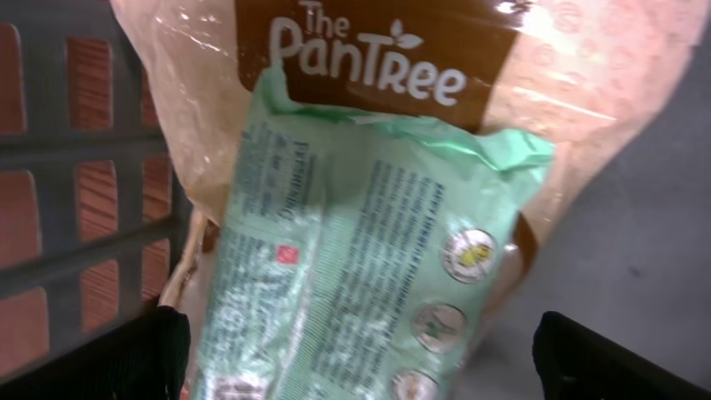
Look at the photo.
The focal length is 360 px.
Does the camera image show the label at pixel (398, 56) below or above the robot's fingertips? above
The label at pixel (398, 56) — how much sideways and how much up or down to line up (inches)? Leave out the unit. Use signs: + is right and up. [+0.5, +2.6]
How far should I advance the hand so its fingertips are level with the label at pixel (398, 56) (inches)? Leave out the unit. 1.1
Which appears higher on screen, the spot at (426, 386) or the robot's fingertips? the robot's fingertips
